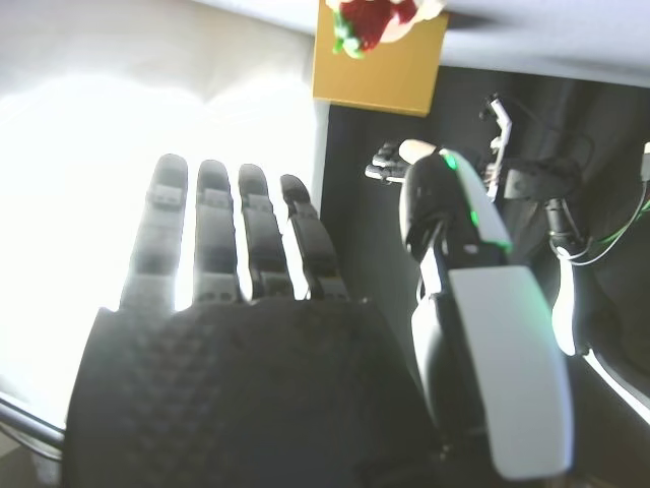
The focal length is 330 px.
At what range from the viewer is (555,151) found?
2.471 ft
